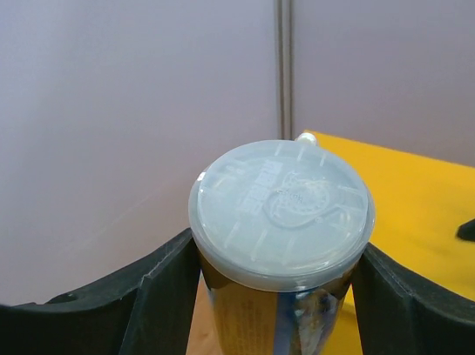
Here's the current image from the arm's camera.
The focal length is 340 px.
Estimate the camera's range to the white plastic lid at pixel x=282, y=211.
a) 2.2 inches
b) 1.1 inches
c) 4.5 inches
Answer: c
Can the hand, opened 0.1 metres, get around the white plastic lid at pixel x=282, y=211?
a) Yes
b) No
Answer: a
